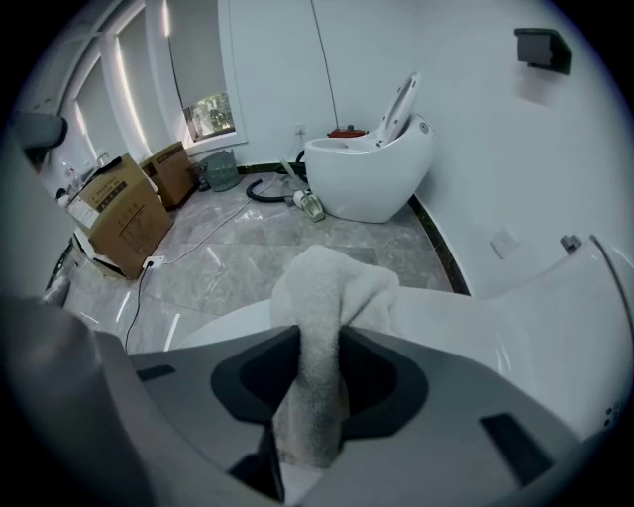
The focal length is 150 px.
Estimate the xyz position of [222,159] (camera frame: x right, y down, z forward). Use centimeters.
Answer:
(-86.4, -82.2, 103.6)

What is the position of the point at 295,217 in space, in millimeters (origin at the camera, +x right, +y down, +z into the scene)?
(-162, -233, 926)

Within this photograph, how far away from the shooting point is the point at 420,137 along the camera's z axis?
1.501 ft

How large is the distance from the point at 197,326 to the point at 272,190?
107.0cm

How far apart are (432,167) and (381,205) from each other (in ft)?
1.53

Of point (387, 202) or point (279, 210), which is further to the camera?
point (279, 210)

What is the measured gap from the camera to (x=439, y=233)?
2.382ft

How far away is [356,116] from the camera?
951 millimetres

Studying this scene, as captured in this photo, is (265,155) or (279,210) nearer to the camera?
(279,210)

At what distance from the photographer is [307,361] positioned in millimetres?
89

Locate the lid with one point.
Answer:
(475, 316)

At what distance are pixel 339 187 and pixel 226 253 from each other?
69.8 centimetres

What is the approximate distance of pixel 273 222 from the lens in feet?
2.94

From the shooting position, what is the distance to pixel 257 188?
118.3cm

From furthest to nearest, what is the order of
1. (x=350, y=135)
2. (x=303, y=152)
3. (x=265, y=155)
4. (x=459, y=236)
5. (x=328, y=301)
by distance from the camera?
(x=265, y=155) > (x=303, y=152) > (x=350, y=135) > (x=459, y=236) > (x=328, y=301)

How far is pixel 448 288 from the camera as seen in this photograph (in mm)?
611

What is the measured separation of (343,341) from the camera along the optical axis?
89 mm

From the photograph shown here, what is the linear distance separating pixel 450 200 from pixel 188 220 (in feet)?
5.83
